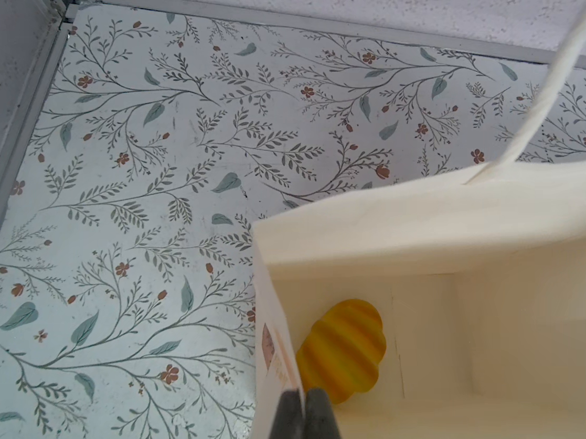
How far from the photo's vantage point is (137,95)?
413mm

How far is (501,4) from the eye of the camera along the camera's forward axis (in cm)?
43.3

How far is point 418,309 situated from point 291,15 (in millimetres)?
372

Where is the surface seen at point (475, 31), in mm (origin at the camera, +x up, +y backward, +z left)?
(240, -464, -248)

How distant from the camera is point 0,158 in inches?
15.95

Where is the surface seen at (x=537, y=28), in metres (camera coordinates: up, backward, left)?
(0.242, -0.457, -0.330)

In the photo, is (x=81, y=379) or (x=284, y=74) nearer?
(x=81, y=379)

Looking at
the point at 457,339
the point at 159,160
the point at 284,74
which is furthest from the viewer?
the point at 284,74

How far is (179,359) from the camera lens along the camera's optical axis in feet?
1.107

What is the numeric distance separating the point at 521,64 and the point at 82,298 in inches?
22.62

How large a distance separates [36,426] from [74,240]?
156 millimetres

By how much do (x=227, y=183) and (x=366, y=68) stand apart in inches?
8.70

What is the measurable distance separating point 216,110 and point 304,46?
0.137 meters

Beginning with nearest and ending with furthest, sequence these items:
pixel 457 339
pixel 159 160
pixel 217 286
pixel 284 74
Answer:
pixel 457 339
pixel 217 286
pixel 159 160
pixel 284 74

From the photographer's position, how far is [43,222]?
0.370 meters

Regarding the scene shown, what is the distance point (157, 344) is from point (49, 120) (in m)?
0.265

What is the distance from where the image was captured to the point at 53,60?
42.5 centimetres

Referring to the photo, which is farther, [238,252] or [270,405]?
[238,252]

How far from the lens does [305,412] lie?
86mm

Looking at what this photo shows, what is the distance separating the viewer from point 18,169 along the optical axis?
385 millimetres

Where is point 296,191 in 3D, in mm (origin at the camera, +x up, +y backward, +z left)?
(29, -387, -3)

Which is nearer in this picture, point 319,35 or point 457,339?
point 457,339

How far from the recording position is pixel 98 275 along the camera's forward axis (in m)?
0.357
